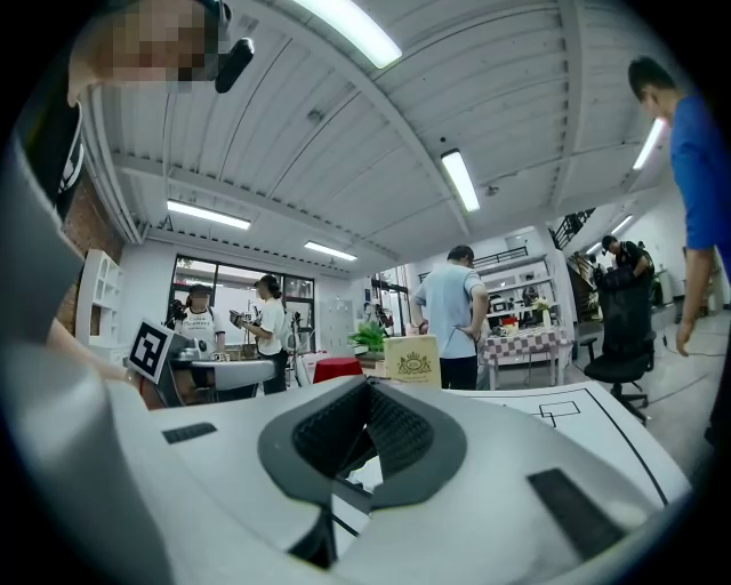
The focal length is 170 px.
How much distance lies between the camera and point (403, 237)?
3661mm

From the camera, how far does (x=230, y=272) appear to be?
11.306 ft

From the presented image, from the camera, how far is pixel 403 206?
8.725 feet

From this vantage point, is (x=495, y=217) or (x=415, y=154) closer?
(x=415, y=154)

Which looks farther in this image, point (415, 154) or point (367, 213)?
point (367, 213)

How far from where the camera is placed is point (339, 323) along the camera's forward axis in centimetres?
473.7

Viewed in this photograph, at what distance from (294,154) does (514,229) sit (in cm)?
400.3

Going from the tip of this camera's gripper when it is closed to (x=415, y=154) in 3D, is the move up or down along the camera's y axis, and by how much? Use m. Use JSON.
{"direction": "up", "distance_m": 1.627}

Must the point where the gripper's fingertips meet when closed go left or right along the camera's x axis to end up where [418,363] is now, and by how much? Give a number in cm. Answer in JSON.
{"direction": "right", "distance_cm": 16.5}

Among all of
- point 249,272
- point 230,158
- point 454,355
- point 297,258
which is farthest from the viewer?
point 297,258

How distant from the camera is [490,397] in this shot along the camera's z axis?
412 mm

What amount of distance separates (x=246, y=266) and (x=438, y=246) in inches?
185.81

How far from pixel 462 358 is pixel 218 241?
4.67 meters

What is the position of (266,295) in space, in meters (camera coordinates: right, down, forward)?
(-0.970, 0.074, 1.557)

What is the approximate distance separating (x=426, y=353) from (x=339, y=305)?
14.721ft

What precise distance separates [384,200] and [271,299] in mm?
2148

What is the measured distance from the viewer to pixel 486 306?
930 millimetres

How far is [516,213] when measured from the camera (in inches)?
102.90

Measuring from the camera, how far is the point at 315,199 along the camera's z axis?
2381 millimetres

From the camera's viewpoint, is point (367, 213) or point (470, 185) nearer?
point (470, 185)

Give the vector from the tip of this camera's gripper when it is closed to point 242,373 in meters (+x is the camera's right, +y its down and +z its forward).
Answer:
(-0.137, 0.047, 0.059)

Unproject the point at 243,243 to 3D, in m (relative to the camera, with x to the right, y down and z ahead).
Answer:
(-2.734, -0.989, 3.346)

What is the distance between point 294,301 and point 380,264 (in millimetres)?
2595

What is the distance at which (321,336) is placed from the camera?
14.833 feet

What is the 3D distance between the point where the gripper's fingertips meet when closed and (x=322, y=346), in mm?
4754

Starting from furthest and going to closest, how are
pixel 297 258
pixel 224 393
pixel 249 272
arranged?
1. pixel 297 258
2. pixel 249 272
3. pixel 224 393

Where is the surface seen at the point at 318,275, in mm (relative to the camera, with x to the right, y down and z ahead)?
(-1382, -349, 4919)
